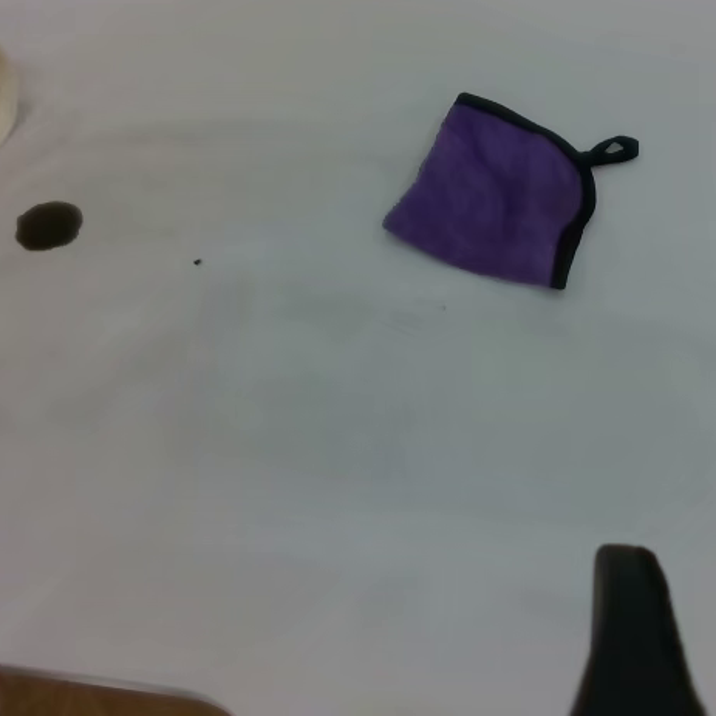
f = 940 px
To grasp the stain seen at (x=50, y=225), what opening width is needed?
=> Something like 3.9 centimeters.
